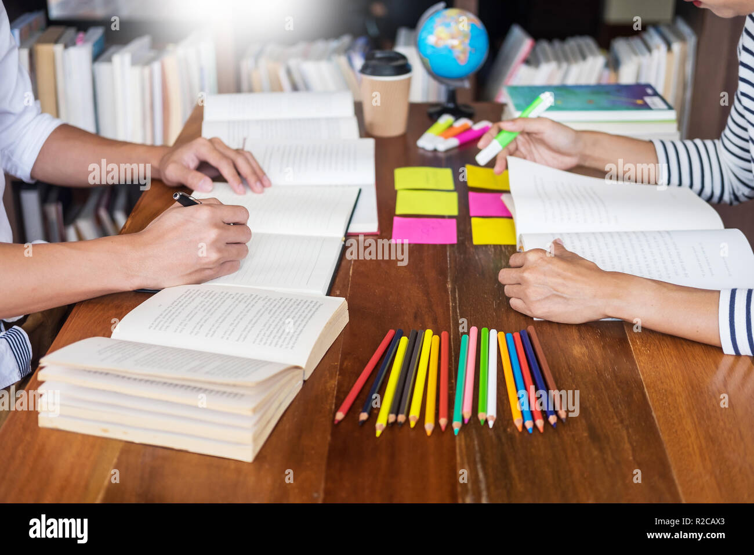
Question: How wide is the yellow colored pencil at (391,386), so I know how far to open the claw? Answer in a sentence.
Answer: In reality, the yellow colored pencil at (391,386) is 0.7 centimeters wide.

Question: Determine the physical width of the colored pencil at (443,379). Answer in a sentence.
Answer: To fit around the colored pencil at (443,379), the fingers should spread 0.7 centimeters.

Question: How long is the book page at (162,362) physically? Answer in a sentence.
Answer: Judging from the image, the book page at (162,362) is about 20.4 centimeters long.

